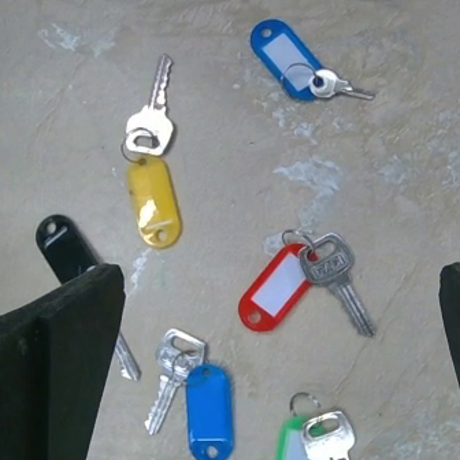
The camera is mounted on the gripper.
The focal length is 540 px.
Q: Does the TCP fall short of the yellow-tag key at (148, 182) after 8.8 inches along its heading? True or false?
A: False
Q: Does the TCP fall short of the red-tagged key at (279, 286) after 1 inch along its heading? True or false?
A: True
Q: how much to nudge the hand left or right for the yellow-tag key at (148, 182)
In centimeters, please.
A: It's 6.8 centimeters left.
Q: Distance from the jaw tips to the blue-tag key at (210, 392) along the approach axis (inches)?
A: 0.6 inches from the fingertips.
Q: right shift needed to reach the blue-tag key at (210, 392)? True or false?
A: False
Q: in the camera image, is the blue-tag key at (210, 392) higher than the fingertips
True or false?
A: False.
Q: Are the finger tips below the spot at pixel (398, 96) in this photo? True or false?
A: True.
